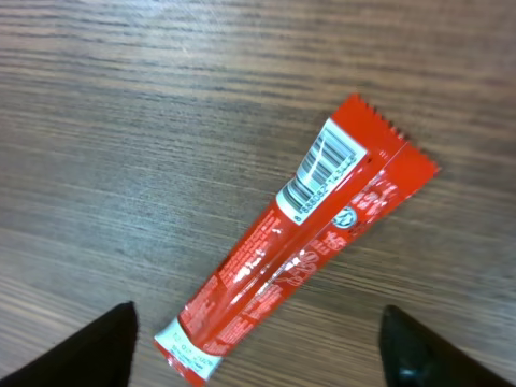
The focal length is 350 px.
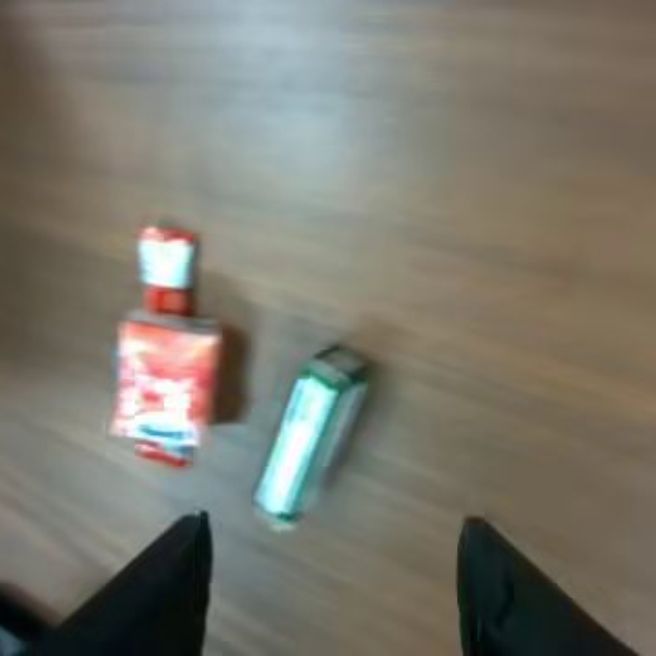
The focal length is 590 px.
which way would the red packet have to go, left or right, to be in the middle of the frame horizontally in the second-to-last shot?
Left.
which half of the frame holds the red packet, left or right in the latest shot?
Left.
